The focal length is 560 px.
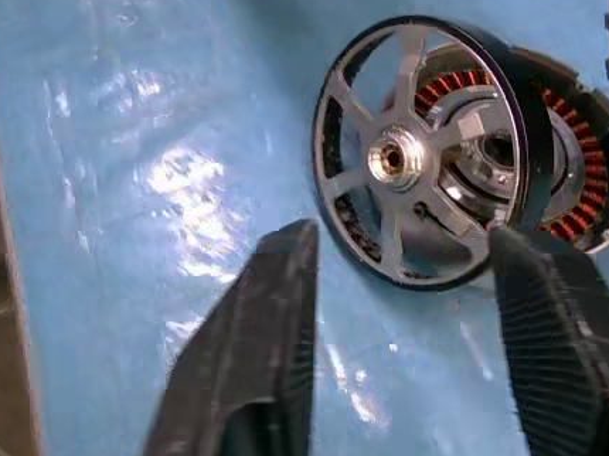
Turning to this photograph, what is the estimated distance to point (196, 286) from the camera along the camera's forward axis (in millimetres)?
195

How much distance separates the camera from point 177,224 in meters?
0.205

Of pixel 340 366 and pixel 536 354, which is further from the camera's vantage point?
pixel 340 366

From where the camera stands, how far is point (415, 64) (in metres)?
0.173

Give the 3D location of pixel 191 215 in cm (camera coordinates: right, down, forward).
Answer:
(-4.1, -0.5, 20.7)

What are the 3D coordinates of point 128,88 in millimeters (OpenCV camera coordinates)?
(-73, -58, 232)

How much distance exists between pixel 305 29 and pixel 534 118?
13.0 cm

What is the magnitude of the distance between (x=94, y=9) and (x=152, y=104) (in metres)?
0.064

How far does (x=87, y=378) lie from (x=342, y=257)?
9.1cm

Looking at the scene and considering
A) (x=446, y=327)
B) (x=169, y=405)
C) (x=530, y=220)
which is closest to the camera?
(x=169, y=405)

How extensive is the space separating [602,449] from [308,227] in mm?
55

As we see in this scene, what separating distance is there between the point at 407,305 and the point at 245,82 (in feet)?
0.376

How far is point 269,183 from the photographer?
0.214 meters

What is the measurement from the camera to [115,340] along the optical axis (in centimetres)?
18.6

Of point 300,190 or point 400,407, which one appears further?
point 300,190

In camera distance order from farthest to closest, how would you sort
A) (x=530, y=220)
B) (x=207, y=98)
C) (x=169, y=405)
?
(x=207, y=98) → (x=530, y=220) → (x=169, y=405)

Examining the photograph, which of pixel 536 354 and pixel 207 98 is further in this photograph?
pixel 207 98

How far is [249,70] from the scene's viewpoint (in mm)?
238

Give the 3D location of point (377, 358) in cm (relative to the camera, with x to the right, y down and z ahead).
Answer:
(2.4, 4.3, 18.6)

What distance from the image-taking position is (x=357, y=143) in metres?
0.197

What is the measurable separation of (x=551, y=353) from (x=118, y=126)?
194 mm

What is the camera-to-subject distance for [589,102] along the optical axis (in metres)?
0.192

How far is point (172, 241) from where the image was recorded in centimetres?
20.2
